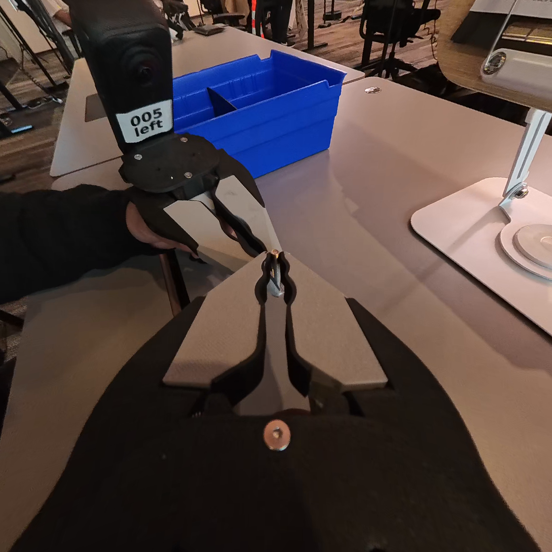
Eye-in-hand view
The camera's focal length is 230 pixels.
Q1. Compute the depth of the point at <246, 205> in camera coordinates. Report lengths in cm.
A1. 17.9 cm.

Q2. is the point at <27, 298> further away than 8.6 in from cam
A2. Yep.

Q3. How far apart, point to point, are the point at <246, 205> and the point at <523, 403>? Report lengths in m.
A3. 0.253 m.

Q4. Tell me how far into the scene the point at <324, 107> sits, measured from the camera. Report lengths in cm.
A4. 33.8 cm.

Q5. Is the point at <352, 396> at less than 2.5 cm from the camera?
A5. Nope.

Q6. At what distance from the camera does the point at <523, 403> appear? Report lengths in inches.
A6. 6.7 in.

